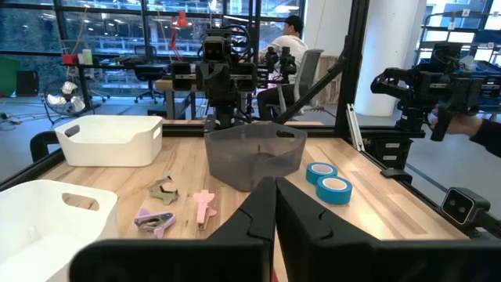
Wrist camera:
the pink staple remover near (204, 197) offset left or right of the jaws (centimetres; positive means right) = -8.2
the pink staple remover near (204, 197) offset from fingertips along pointing direction (centimetres) = 23.3
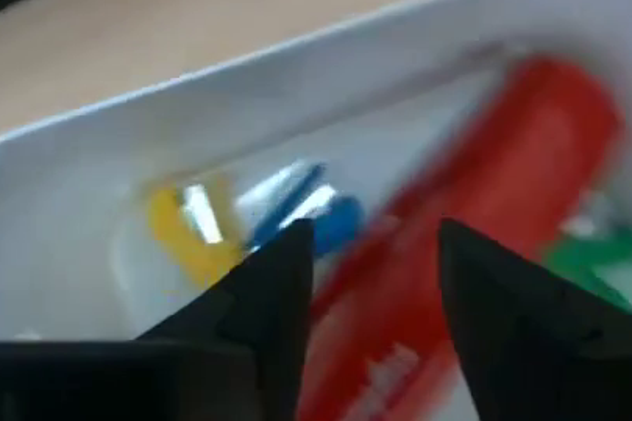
the white bin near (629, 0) offset left or right of the jaws (centimetres; count right as positive) = +6.9
the white bin offset from fingertips along pointing direction (centimetres) = 4.4
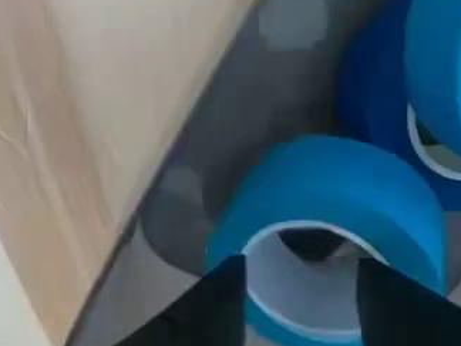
the bright-blue tape roll near (326, 184) offset left or right of the jaws (centimetres; positive means right) = +0.5
the bright-blue tape roll near (326, 184) offset from fingertips along pointing direction (centimetres) = 0.6
